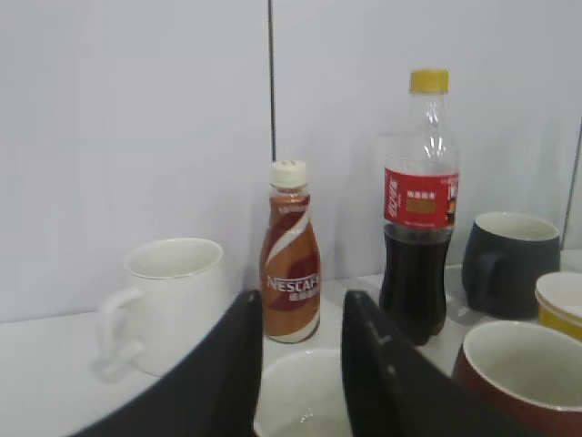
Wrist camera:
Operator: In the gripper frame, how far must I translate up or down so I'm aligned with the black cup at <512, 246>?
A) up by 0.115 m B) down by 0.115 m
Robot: B
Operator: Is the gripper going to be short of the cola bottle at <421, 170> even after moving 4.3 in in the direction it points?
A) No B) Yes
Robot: B
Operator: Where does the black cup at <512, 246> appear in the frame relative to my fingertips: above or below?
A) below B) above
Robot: B
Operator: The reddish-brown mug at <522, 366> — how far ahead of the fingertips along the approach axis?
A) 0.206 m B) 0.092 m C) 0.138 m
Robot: C
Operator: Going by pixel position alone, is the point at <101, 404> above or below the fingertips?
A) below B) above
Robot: A
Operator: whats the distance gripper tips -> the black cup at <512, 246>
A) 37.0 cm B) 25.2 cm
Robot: A
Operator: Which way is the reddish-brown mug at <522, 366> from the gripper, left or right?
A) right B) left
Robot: A
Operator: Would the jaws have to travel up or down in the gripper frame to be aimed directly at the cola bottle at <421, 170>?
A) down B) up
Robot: A
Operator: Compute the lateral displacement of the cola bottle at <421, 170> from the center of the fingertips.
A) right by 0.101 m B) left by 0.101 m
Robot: A
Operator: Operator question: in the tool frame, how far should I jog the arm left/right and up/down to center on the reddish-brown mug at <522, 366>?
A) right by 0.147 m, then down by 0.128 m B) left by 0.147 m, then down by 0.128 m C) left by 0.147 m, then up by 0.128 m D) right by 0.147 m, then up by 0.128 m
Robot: A
